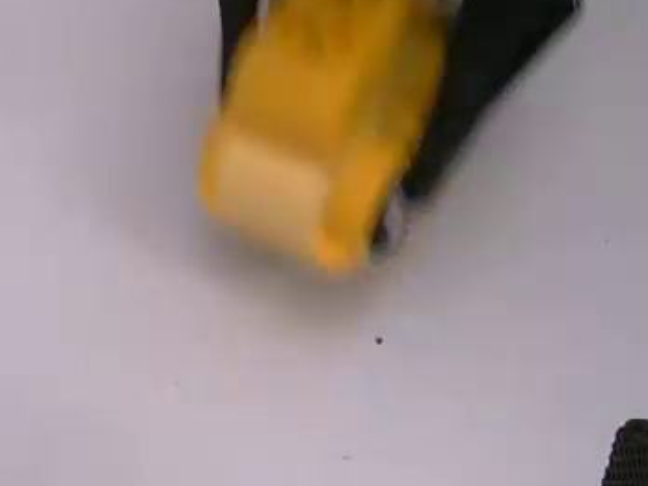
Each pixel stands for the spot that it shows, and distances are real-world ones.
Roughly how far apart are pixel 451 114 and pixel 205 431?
0.114 meters

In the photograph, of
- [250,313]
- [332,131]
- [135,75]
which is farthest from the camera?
[135,75]

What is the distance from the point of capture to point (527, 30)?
0.593 ft

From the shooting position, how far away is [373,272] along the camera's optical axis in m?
0.244

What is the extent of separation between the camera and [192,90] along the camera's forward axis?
283mm

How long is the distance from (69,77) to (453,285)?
172 mm

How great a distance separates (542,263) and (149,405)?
0.135 metres

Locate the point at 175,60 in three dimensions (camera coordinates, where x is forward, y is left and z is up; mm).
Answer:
(292, 61, 75)

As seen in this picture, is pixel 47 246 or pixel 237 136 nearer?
pixel 237 136

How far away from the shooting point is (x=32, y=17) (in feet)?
0.997

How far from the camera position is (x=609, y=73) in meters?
0.295

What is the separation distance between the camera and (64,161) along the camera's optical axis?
0.263 meters

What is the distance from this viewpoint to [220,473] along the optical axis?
0.682ft

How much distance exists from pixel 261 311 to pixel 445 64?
97 millimetres

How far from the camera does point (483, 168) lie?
0.268m

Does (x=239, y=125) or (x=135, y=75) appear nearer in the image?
(x=239, y=125)

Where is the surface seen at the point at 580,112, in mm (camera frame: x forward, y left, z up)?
(283, -97, 50)

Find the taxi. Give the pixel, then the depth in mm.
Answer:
[317, 92], 184 mm
